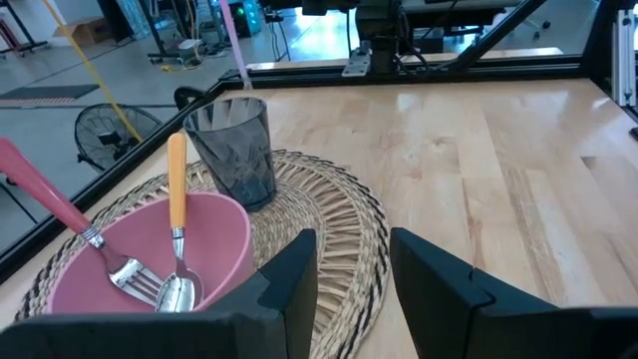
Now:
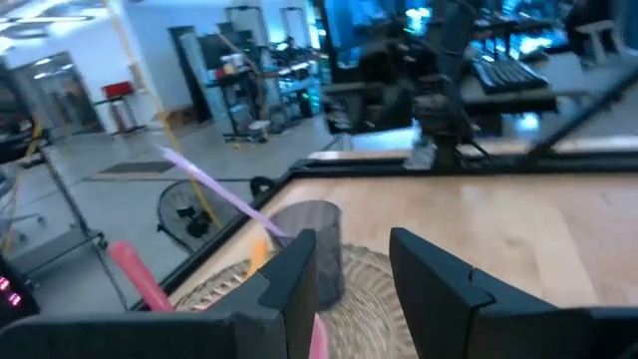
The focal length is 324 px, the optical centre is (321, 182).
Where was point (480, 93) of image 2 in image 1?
[421, 2]
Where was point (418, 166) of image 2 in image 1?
[353, 73]
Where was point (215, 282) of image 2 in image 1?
[138, 194]
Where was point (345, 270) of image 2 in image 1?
[277, 174]
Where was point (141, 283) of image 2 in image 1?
[26, 182]
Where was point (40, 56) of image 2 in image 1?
out of view
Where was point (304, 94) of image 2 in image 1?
[240, 9]
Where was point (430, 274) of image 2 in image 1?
on the gripper
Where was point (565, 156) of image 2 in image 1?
[494, 63]
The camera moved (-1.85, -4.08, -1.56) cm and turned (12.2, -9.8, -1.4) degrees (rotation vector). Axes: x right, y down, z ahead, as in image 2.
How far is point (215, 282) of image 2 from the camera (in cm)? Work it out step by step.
Same point in image 1: (138, 194)
Lens distortion: small
Without the rotation = (138, 194) rotated by (-12.2, 9.8, 1.4) degrees = (200, 257)
Disparity in y = 257 − 282 = -25 px
Pixels from centre = 257 − 182 = 75 px
Depth = (focal length × move down − pixels from centre × move ahead) ÷ disparity = (324 × (-4.08) − 75 × (-1.56)) ÷ (-25) = (-1321.92 − (-117)) ÷ (-25) = -1204.92 ÷ (-25) = 48.2 cm
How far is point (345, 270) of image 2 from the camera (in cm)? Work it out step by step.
Same point in image 1: (277, 174)
Lens distortion: small
Without the rotation = (277, 174) rotated by (-12.2, 9.8, 1.4) degrees = (332, 243)
Disparity in y = 243 − 270 = -27 px
Pixels from centre = 243 − 182 = 61 px
Depth = (focal length × move down − pixels from centre × move ahead) ÷ disparity = (324 × (-4.08) − 61 × (-1.56)) ÷ (-27) = (-1321.92 − (-95.16)) ÷ (-27) = -1226.76 ÷ (-27) = 45.4 cm
